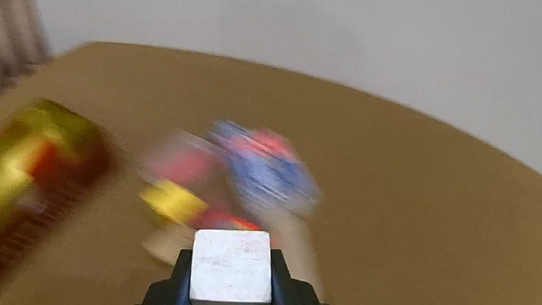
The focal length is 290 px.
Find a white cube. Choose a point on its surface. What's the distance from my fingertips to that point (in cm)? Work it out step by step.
Where the fingertips would meet: at (231, 257), depth ≈ 12.9 cm
White cube: at (230, 269), depth ≈ 10.5 cm
Ahead = object depth − fingertip depth = 10.5 − 12.9 = -2.4 cm
Right of the fingertips ≈ 0.0 cm
Down from the fingertips ≈ -0.2 cm
Distance = √(ahead² + right² + down²) = √((-2.4)² + 0.0² + (-0.2)²) = 2.4 cm
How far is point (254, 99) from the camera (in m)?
0.537
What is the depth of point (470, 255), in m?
0.321
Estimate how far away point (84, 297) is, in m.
0.318
